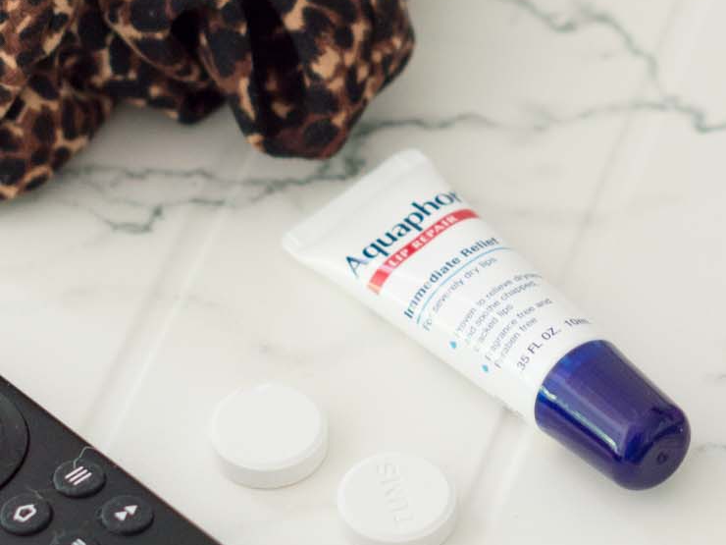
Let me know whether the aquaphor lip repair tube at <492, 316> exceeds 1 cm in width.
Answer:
yes
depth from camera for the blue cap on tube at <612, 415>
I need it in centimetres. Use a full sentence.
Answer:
The distance between the lens and the blue cap on tube at <612, 415> is 50.6 cm.
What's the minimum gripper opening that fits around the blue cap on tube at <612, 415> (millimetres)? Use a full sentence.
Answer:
The blue cap on tube at <612, 415> is roughly 16 mm across.
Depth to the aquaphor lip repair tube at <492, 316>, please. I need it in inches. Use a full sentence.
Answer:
The estimated depth of the aquaphor lip repair tube at <492, 316> from the camera is 20.5 in.
